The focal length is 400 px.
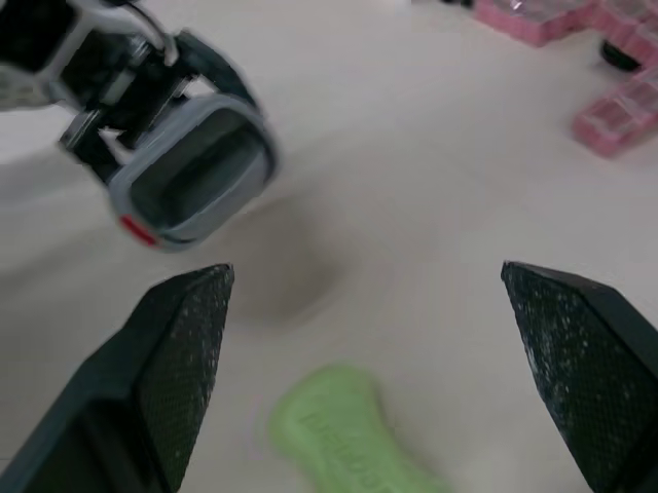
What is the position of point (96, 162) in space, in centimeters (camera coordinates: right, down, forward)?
(-12.6, -4.5, 21.2)

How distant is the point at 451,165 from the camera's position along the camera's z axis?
281 mm

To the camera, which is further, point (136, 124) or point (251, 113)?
point (136, 124)

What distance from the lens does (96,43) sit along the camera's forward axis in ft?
0.648

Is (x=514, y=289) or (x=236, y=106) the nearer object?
(x=514, y=289)

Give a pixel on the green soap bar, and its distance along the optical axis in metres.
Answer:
(343, 437), 0.158 metres

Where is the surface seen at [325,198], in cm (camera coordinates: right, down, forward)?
(-0.4, -3.4, 28.0)

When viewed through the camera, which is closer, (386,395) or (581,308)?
(581,308)

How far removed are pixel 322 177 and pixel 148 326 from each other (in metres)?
0.239

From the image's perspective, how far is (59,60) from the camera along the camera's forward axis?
0.627 ft

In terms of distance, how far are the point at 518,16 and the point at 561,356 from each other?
1.283ft

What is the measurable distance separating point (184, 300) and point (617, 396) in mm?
74

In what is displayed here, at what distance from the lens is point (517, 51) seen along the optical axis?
362mm

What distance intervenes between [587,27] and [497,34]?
77 millimetres

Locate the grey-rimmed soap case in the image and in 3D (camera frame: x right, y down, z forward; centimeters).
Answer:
(194, 168), at (-6.1, -3.5, 17.8)

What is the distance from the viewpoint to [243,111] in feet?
0.550

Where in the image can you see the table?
(411, 186)

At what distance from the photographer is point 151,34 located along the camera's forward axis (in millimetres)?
214

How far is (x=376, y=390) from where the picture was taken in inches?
7.36

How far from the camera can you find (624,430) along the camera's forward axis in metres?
0.062
